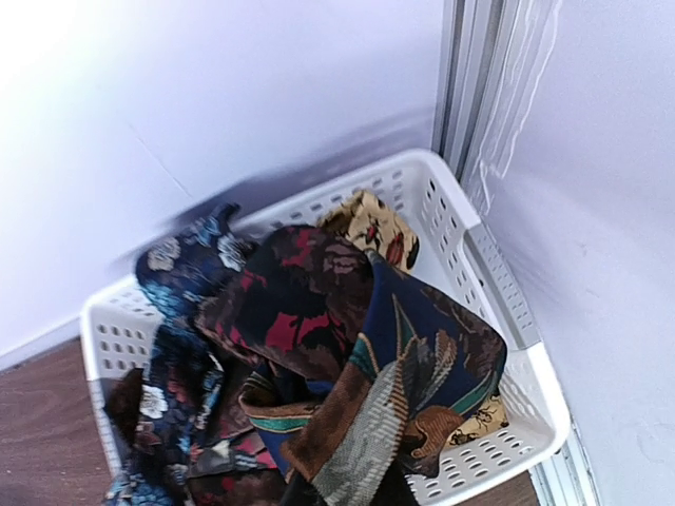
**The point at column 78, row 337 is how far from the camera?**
Estimated at 12.4 inches.

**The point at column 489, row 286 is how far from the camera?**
Estimated at 8.1 inches.

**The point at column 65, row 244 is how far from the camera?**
Estimated at 8.7 inches.

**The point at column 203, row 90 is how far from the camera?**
Estimated at 6.7 inches.

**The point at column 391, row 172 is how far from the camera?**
Estimated at 9.5 inches.

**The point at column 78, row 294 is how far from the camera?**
Estimated at 11.3 inches.

